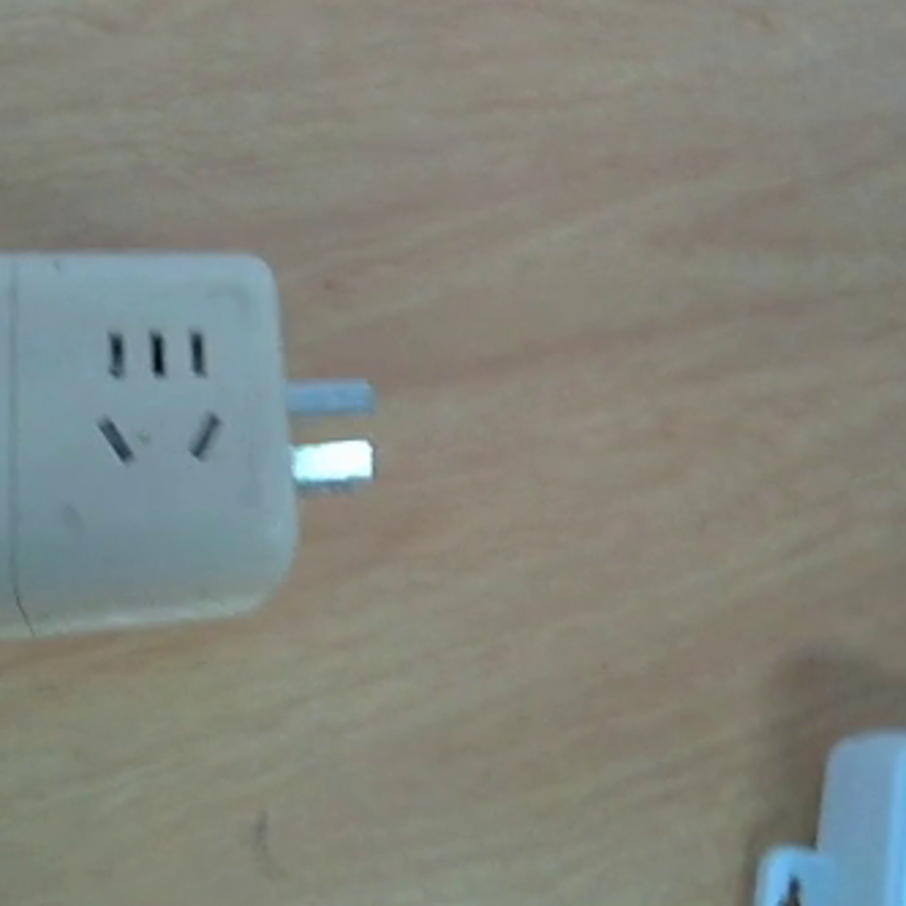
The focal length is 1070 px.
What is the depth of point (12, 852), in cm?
18.8
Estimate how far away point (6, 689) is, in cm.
19.8
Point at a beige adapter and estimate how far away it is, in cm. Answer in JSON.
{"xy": [110, 469], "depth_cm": 16.2}
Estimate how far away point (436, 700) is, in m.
0.219
